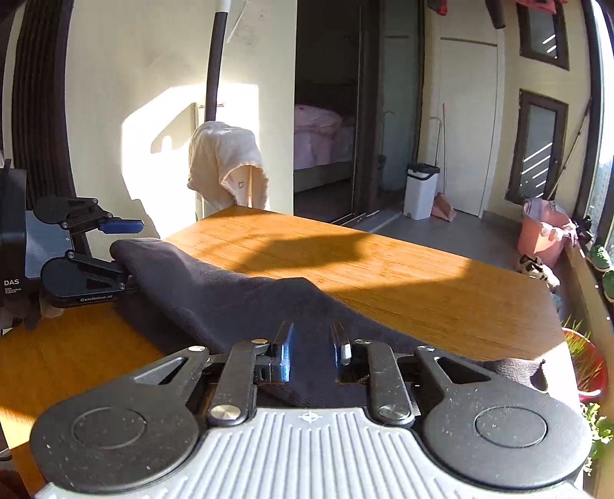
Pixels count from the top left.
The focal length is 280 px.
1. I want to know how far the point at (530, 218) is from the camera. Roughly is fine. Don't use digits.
One hundred forty-five centimetres.
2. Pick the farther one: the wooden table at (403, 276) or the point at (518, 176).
The point at (518, 176).
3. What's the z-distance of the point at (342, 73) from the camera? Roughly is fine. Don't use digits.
One hundred fifty-five centimetres.
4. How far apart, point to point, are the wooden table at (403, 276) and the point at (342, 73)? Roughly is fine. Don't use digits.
One hundred seventy centimetres.
